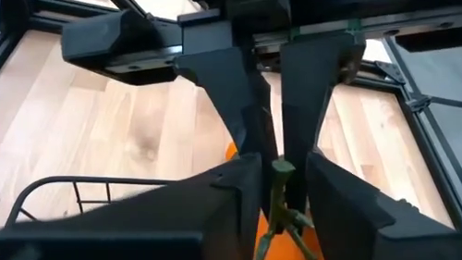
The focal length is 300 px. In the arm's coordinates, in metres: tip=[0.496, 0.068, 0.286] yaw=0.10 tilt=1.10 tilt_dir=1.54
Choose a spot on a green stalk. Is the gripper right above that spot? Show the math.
Green stalk: pixel (281, 179)
Where the gripper would land: (268, 190)
Gap right in the picture ~ 0.003 m
Gap up in the picture ~ 0.005 m
Picture right, in the arm's axes = (cos(yaw), sin(yaw)) = (cos(0.10), sin(0.10)) = (0.995, 0.100)
Picture up, in the arm's axes = (-sin(yaw), cos(yaw)) = (-0.100, 0.995)
Move = gap right * picture right + gap up * picture up = 0.003 * (0.995, 0.100) + 0.005 * (-0.100, 0.995) = (0.002, 0.005) m
Target = tip + move = (0.496, 0.068) + (0.002, 0.005) = (0.498, 0.073) m
Length of the move = sqrt(0.002**2 + 0.005**2) = 0.005 m
Lined up (within 0.02 m)? 0.005 < 0.02, so yes
